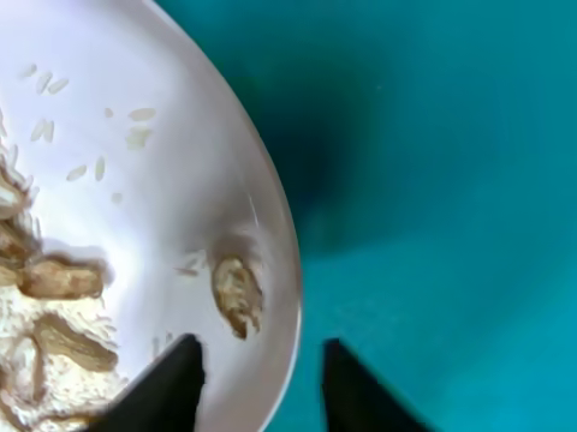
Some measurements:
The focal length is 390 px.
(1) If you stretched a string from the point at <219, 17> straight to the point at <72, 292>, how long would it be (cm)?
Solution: 8.6 cm
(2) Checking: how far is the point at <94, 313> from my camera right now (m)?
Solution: 0.111 m
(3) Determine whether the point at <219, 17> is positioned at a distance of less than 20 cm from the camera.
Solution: Yes
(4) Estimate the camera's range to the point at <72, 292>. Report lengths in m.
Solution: 0.107 m
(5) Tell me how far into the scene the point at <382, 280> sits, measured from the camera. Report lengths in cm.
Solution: 12.3 cm
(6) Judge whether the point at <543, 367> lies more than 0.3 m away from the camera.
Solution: No
